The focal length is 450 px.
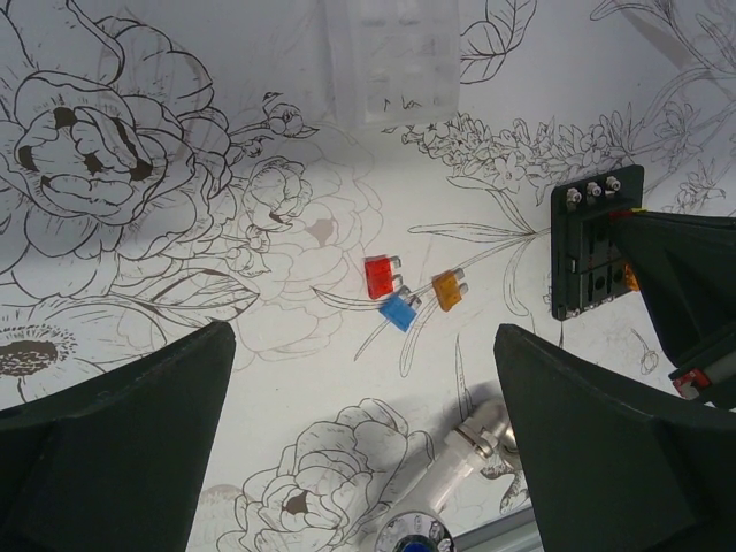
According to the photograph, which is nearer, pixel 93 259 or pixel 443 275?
pixel 93 259

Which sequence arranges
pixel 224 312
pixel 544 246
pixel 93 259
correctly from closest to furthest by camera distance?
pixel 93 259 < pixel 224 312 < pixel 544 246

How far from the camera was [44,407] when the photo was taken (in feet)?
0.259

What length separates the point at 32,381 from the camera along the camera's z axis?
0.583 feet

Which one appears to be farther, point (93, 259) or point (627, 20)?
point (627, 20)

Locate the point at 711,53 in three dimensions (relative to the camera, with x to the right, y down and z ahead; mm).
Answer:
(210, -138, 274)

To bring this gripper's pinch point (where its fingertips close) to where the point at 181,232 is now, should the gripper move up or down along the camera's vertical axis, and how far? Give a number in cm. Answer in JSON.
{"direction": "up", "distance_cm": 3.6}

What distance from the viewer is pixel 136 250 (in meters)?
0.179

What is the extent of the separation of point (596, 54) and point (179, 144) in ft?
0.714

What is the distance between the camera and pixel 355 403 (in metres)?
0.245

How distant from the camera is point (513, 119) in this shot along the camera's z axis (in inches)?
9.09

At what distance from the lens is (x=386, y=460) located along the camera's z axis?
266 mm

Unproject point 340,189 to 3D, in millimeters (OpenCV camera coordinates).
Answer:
(-13, -40, 205)

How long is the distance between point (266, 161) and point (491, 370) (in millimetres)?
184

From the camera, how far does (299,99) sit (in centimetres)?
18.6

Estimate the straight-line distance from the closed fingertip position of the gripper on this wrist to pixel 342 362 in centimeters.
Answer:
8.8

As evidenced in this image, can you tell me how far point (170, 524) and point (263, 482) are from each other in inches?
5.58

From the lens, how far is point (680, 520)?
6.4 centimetres

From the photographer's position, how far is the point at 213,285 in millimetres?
195

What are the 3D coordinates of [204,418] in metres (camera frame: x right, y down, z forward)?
(-0.046, 0.039, 0.124)

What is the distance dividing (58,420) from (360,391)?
0.602 ft

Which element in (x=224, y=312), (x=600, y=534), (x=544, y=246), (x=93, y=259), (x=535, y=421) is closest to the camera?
(x=600, y=534)

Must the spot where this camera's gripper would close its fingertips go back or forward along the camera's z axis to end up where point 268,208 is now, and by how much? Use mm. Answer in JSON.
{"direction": "forward", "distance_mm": 45}

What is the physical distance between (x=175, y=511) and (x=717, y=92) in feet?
1.208

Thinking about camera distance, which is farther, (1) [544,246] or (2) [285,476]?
(1) [544,246]

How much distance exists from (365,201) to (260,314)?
71 millimetres

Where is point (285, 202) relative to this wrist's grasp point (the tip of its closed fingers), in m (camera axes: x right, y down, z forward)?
(-0.030, -0.051, 0.047)
